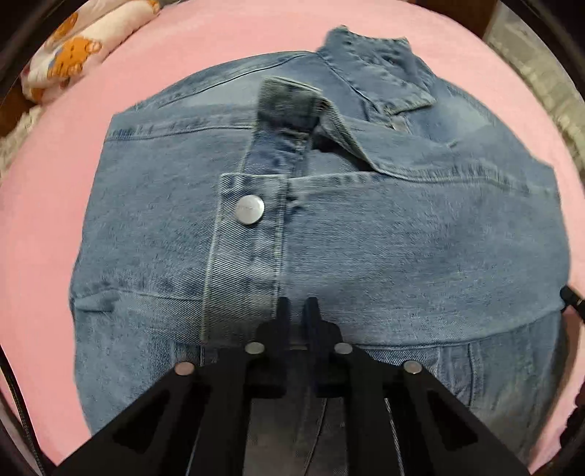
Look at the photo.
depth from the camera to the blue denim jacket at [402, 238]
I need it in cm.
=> 12.4 centimetres
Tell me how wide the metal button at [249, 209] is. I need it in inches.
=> 0.7 inches
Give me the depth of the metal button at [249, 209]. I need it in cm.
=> 12.9 centimetres
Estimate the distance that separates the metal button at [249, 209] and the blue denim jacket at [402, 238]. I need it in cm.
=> 9.3 centimetres
